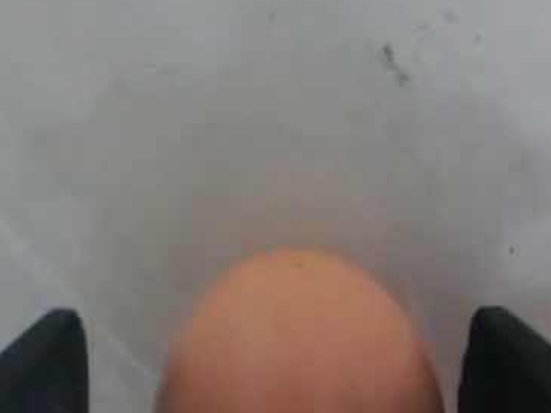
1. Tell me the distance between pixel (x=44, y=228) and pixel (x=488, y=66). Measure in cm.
8.0 cm.
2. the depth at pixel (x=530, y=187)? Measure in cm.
12.6 cm.
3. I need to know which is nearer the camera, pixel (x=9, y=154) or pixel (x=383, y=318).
Pixel (x=383, y=318).
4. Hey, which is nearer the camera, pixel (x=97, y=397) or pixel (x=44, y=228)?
Pixel (x=97, y=397).
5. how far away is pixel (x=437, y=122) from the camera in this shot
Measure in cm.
12.3 cm.
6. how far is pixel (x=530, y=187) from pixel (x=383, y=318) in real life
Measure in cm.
3.8 cm.
